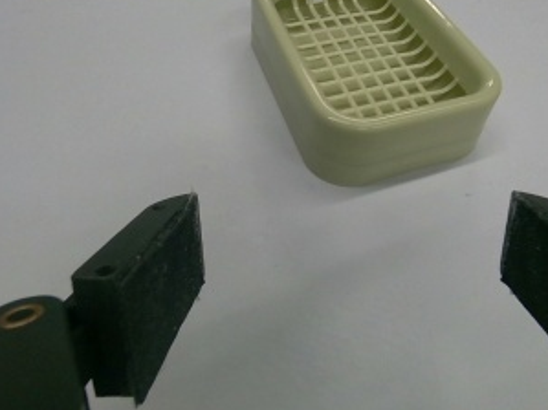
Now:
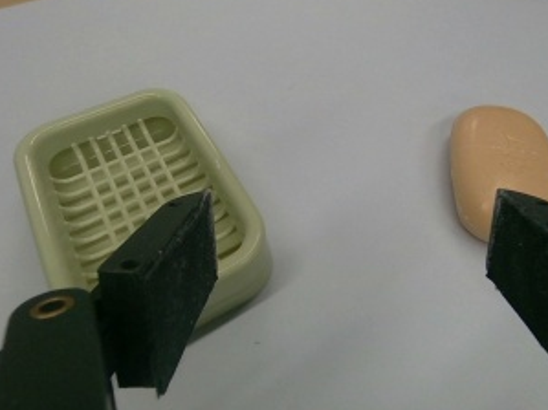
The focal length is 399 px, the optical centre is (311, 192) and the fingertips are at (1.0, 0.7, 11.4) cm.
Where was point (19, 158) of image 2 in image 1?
out of view
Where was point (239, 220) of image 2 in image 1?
[468, 73]
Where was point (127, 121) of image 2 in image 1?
out of view
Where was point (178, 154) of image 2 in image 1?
[391, 22]
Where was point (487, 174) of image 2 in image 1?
out of view
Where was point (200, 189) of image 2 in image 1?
[416, 52]
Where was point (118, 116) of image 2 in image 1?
out of view
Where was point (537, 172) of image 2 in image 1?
out of view
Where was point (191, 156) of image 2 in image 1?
[406, 23]
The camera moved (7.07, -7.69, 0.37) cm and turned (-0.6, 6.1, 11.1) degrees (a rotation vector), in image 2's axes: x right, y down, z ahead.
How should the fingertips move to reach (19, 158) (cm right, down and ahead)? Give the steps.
Same point in image 1: out of view, so can't triangulate
Estimated depth ≈ 18.5 cm
Right of the camera ≈ -13.7 cm
Down from the camera ≈ -1.6 cm
Offset = (right, down, depth) - fingertips = (-13.7, -1.6, 18.5) - (1.0, 0.7, 11.4) = (-14.7, -2.3, 7.1) cm
Between the fingers? no
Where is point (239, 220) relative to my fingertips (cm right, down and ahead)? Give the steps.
Same point in image 1: (468, 73)
Lens distortion: small
Without the rotation = (468, 73) rotated by (0.6, -6.1, -11.1) degrees = (396, 49)
Disparity in y = 49 - 220 = -171 px
Pixels from centre = 49 - 192 = -143 px
Depth = (focal length * move down - pixels from centre * move ahead) / disparity = (399 * (-7.69) - (-143) * 0.37) / (-171) = (-3068.31 - (-52.91)) / (-171) = -3015.4 / (-171) = 17.6 cm
Right of the camera = (x - centre x) * depth / focal length = (239 - 311) * 17.6 / 399 = -3.2 cm
Down from the camera = (y - centre y) * depth / focal length = (220 - 192) * 17.6 / 399 = 1.2 cm
Offset = (right, down, depth) - fingertips = (-3.2, 1.2, 17.6) - (1.0, 0.7, 11.4) = (-4.2, 0.5, 6.2) cm
Between the fingers? no
